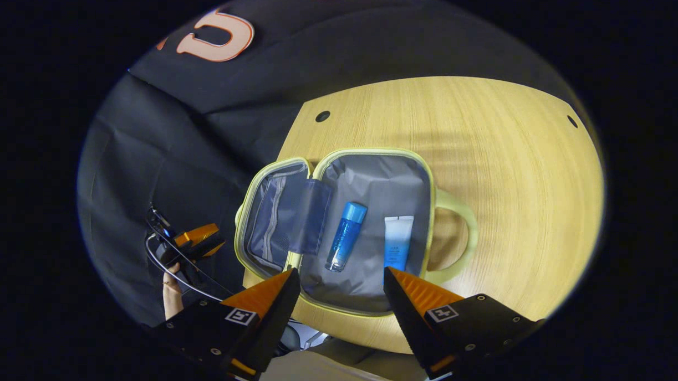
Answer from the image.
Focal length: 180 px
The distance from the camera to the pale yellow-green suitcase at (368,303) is 22.5 centimeters.
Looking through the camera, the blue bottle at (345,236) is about 30.1 centimeters away.
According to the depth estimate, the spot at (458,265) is 21.1 centimeters from the camera.
